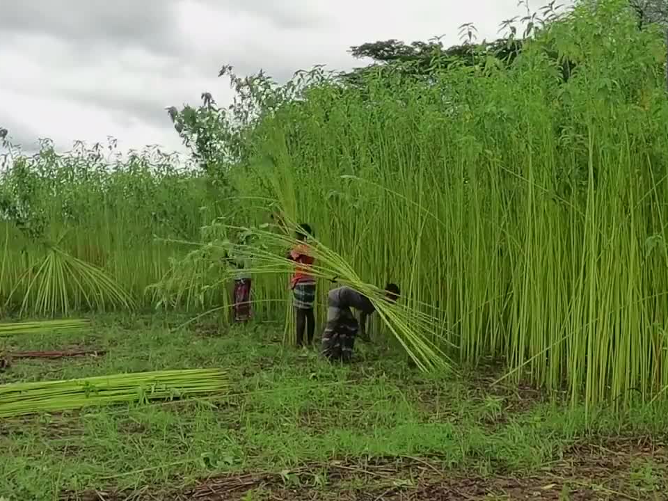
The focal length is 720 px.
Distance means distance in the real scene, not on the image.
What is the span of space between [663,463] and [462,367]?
7.76 ft

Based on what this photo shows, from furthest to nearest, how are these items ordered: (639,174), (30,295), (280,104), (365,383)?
(30,295) → (280,104) → (365,383) → (639,174)

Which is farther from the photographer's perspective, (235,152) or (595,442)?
(235,152)

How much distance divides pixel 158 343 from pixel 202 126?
7.91ft

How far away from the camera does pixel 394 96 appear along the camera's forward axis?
657 centimetres

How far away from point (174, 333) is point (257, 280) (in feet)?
4.40

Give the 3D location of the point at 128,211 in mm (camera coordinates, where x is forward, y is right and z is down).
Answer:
(10527, -3022, -568)

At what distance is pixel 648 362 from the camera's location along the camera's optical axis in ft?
14.9

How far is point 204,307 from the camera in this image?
394 inches

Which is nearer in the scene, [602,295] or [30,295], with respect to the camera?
[602,295]

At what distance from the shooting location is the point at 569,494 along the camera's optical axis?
327 cm

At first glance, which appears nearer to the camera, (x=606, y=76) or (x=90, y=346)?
(x=606, y=76)

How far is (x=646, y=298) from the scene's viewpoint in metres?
4.47

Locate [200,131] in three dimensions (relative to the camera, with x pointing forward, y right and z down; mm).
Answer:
(7990, -1493, -1330)

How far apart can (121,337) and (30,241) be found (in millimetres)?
2898

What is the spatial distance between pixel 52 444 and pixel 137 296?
6.54m

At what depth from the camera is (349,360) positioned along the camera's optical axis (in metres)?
6.34

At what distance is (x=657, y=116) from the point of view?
4.42 metres

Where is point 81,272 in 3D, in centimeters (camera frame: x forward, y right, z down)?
(1005, -354, 31)

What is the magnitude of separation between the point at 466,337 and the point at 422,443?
7.40 feet

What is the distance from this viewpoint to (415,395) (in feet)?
16.9

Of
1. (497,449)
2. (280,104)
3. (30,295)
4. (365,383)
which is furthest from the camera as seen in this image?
(30,295)

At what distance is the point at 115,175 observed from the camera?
10837mm
